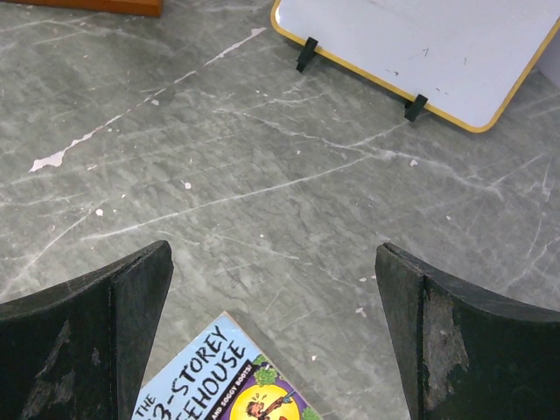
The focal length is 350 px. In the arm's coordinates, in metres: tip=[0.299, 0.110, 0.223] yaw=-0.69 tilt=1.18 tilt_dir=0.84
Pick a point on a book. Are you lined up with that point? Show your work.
Book: pixel (222, 378)
Where the gripper would land if lowered vertically: (262, 284)
Gap right in the picture: about -0.034 m
Gap up in the picture: about -0.085 m
Picture right, in the arm's axes = (cos(yaw), sin(yaw)) = (cos(-0.69), sin(-0.69)) = (0.771, -0.637)
Picture up, in the arm's axes = (-sin(yaw), cos(yaw)) = (0.637, 0.771)
Move = gap right * picture right + gap up * picture up = -0.034 * (0.771, -0.637) + (-0.085) * (0.637, 0.771) = (-0.080, -0.044) m
Target = tip + move = (0.299, 0.110) + (-0.080, -0.044) = (0.219, 0.066) m
Length of the move = sqrt((-0.080)^2 + (-0.044)^2) = 0.091 m
Lined up (within 0.02 m)? 0.091 >= 0.02, so no
